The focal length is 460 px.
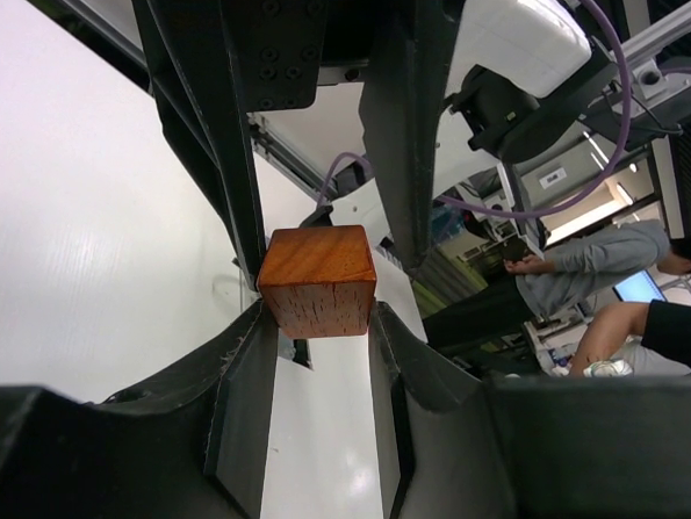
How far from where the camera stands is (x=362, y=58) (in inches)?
6.87

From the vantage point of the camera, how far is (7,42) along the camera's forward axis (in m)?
0.470

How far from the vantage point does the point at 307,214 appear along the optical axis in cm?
86.4

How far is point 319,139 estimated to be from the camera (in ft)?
3.299

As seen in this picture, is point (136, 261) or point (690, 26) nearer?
point (136, 261)

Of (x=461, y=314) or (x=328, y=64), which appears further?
(x=461, y=314)

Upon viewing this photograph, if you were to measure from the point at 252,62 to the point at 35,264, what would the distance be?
0.330 m

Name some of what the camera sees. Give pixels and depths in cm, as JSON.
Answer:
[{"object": "block", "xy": [317, 281], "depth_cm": 12.1}]

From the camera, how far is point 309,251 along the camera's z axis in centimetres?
13.3

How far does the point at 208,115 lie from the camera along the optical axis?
120mm

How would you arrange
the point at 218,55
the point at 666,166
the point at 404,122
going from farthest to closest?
the point at 666,166, the point at 404,122, the point at 218,55

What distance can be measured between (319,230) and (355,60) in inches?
2.98

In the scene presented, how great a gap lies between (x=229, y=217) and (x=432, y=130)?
0.071 metres

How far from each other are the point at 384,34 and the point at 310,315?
0.300ft

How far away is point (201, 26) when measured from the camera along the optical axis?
0.112 meters

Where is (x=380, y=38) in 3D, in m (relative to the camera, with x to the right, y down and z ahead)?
(0.011, -0.072, 0.146)

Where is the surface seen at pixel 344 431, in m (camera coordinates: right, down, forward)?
(-0.002, 0.237, 0.629)

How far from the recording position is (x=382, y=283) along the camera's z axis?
1.055 meters
